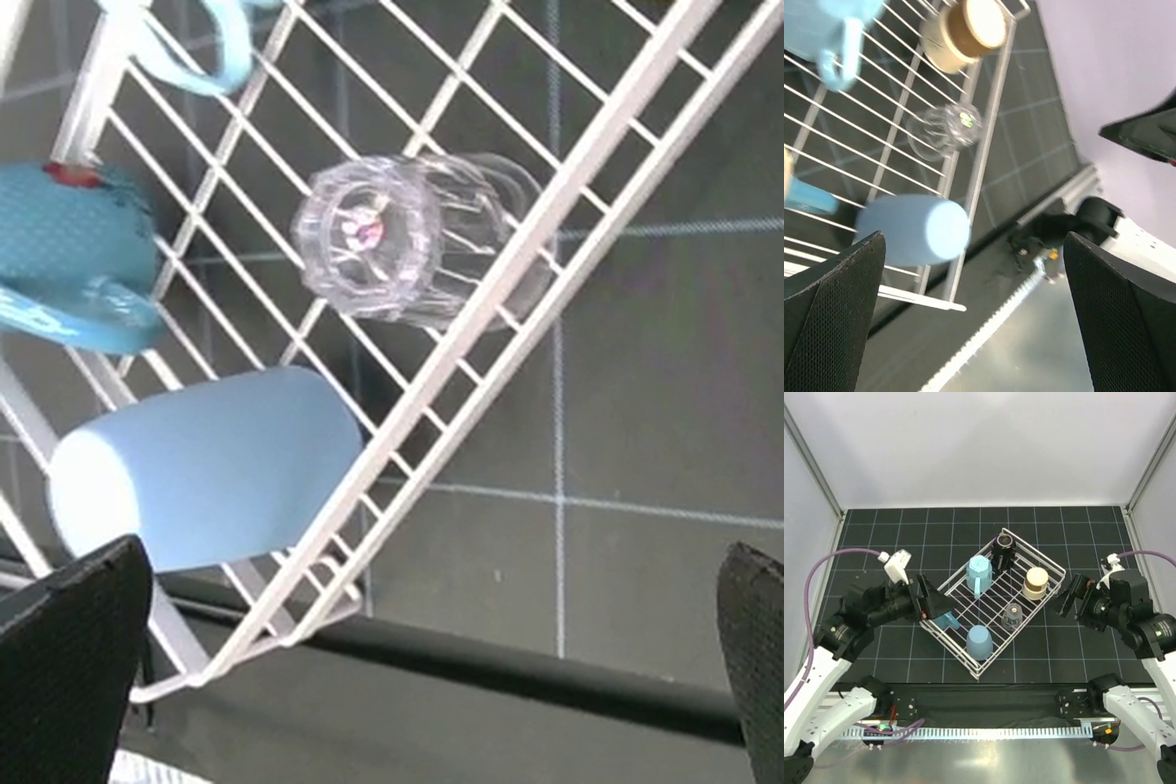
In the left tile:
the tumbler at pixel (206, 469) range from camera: 336 millimeters
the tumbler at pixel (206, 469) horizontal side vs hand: left
